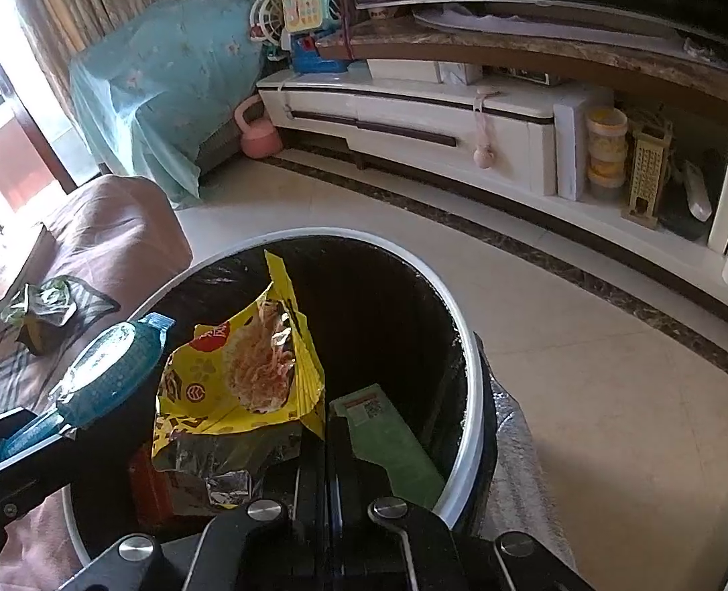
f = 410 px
- depth order the surface at (332, 166) vs the surface at (342, 261) - farther: the surface at (332, 166)
- more distant: the surface at (179, 114) or the surface at (90, 311): the surface at (179, 114)
- depth to the surface at (187, 143): 1.40 m
- the surface at (458, 27) range from camera: 0.80 m
- range to the surface at (75, 21): 1.47 m
